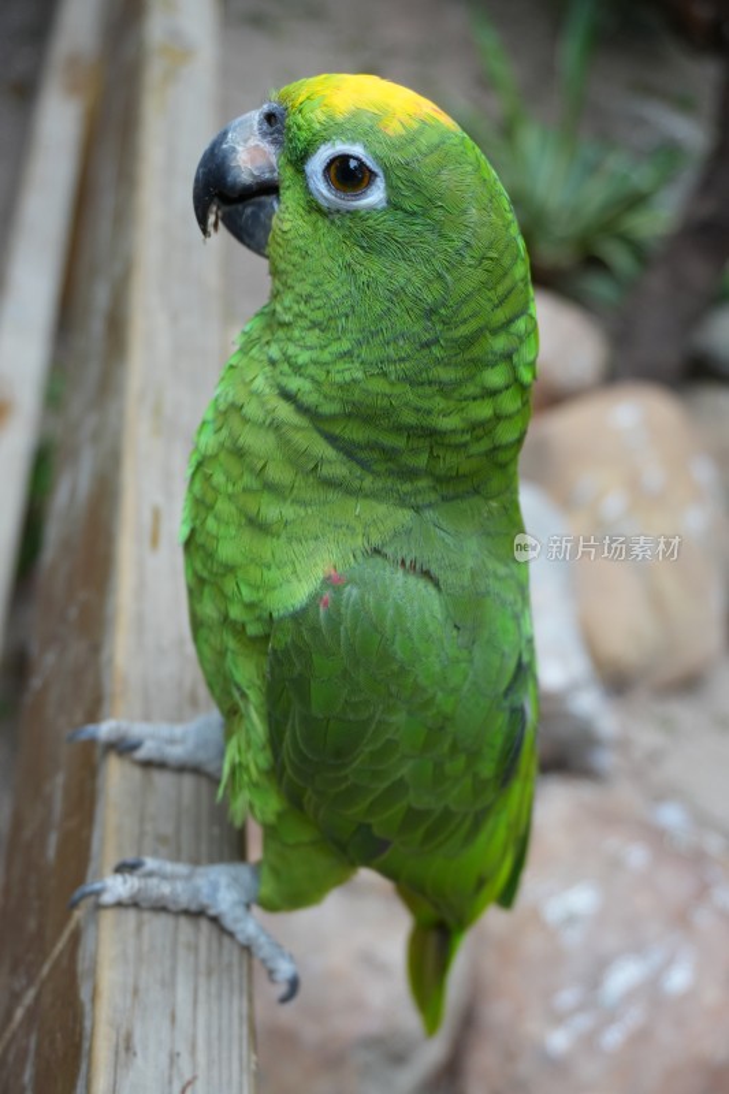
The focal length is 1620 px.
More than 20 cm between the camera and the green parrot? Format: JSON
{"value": true}

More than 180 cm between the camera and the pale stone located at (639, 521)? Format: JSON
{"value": false}

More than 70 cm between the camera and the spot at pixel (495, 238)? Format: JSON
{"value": false}

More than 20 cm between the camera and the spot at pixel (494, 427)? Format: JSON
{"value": true}

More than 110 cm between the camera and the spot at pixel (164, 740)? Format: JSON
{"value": false}

